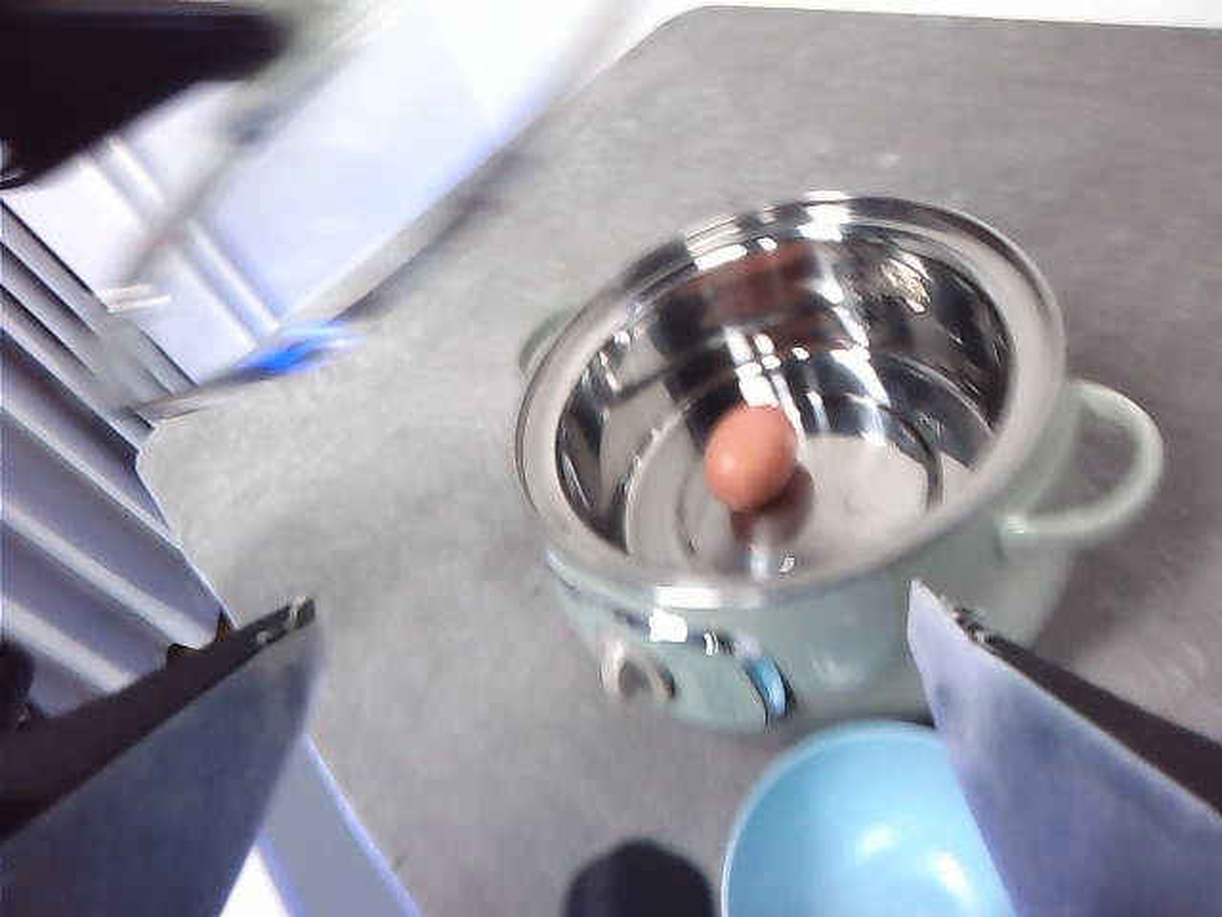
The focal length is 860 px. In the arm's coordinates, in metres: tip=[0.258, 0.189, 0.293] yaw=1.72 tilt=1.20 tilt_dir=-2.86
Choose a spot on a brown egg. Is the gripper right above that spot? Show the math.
Brown egg: at (749, 461)
Where the gripper would land: below the image
Error right in the image ≈ 0.004 m
Error up in the image ≈ 0.215 m
Image right, in the arm's axes = (cos(yaw), sin(yaw)) = (cos(1.72), sin(1.72)) = (-0.149, 0.989)
Image up, in the arm's axes = (-sin(yaw), cos(yaw)) = (-0.989, -0.149)
Move = error right × image right + error up × image up = 0.004 × (-0.149, 0.989) + 0.215 × (-0.989, -0.149) = (-0.213, -0.028) m
New position = tip + move = (0.258, 0.189) + (-0.213, -0.028) = (0.045, 0.161) m
Distance to move = √((-0.213)² + (-0.028)²) = 0.215 m
Lined up (within 0.02 m)? 0.215 ≥ 0.02, so no
